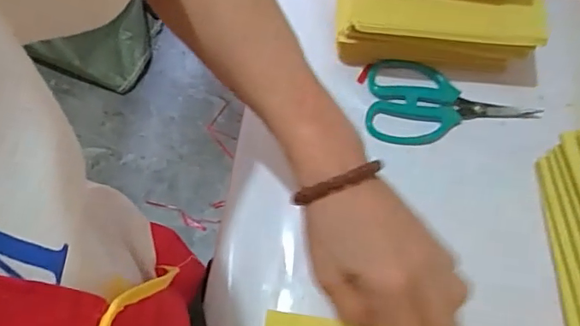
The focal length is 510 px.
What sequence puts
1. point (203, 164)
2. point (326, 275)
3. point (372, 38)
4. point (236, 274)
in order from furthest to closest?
point (203, 164) > point (372, 38) > point (236, 274) > point (326, 275)

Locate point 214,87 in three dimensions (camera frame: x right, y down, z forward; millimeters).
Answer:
(-222, -221, 1488)

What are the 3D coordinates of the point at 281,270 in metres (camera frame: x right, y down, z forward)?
(-0.007, 0.087, 0.414)

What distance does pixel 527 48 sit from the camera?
0.441 m

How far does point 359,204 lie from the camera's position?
0.292 m

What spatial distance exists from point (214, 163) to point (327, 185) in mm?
1168

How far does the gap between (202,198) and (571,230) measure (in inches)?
42.88

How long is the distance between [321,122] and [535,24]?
244 millimetres

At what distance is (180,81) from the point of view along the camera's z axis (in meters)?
1.498

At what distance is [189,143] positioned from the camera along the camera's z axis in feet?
4.785

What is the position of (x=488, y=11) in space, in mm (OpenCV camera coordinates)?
(169, -130, 441)

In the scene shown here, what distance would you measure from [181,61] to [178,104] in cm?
13.6

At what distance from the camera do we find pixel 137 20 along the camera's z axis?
1.565 meters

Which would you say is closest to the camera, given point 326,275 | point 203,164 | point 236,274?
point 326,275

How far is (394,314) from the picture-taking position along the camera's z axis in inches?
11.55

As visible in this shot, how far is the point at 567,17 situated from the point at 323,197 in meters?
0.379

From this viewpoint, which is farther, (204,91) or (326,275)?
(204,91)

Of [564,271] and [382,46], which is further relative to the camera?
[382,46]

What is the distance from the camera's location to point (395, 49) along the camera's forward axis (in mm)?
463

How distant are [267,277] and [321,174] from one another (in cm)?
14.6

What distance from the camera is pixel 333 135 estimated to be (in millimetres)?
303

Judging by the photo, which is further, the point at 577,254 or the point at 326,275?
the point at 577,254

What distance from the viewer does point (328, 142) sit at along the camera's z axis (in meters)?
0.298
